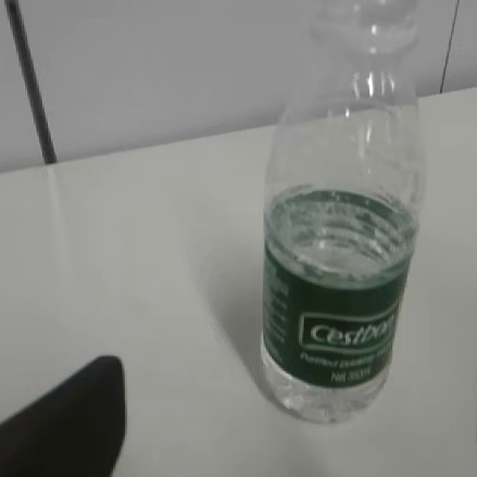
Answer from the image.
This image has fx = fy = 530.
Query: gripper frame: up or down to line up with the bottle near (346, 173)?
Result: up
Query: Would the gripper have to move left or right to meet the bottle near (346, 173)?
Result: right
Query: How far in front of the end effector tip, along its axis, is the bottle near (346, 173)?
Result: roughly 7.6 cm
